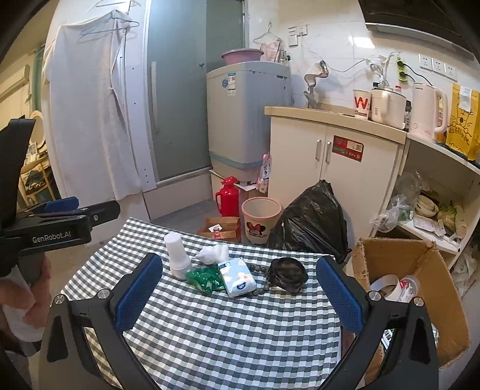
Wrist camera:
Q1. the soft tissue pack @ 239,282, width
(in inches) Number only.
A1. 2.0

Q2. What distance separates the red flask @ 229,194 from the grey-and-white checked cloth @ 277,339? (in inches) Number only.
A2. 37.2

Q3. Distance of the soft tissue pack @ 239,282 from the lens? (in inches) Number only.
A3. 11.9

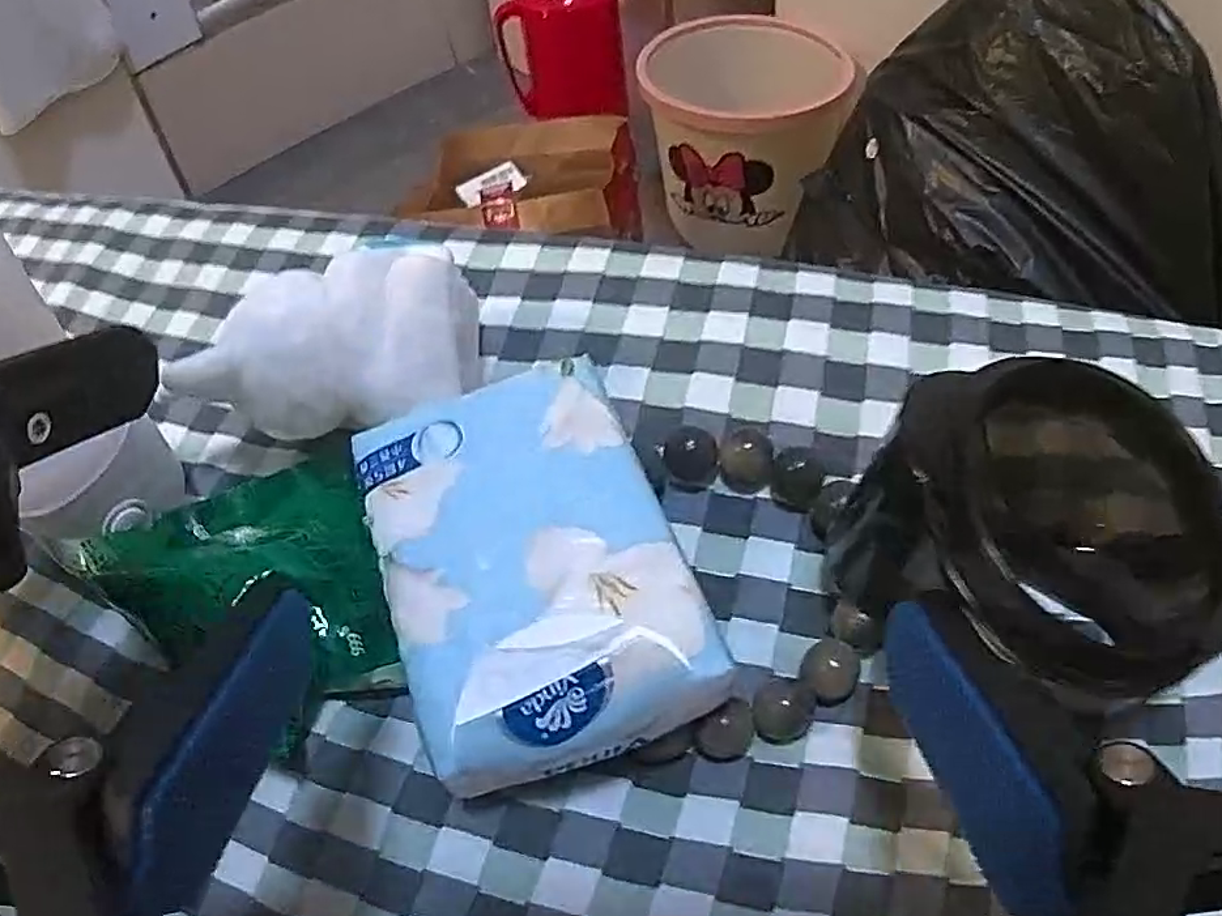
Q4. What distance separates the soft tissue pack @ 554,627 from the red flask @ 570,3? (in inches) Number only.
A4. 33.2

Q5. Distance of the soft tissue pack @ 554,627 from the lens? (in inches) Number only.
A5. 4.9

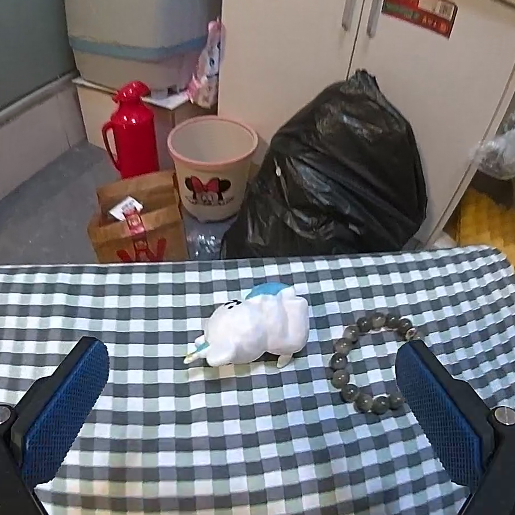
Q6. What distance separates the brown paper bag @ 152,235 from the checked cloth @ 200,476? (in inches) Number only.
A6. 22.1

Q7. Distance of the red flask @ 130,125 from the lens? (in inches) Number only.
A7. 32.4

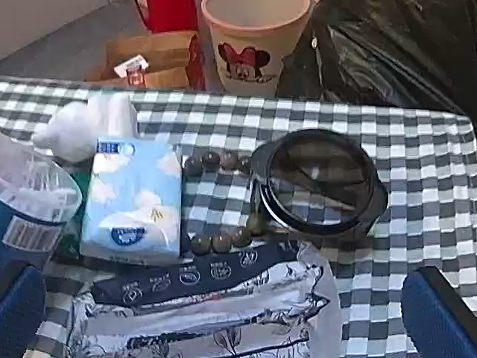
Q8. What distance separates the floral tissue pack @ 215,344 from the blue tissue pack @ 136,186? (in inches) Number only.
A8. 4.0

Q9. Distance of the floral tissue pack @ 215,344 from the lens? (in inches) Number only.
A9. 7.1

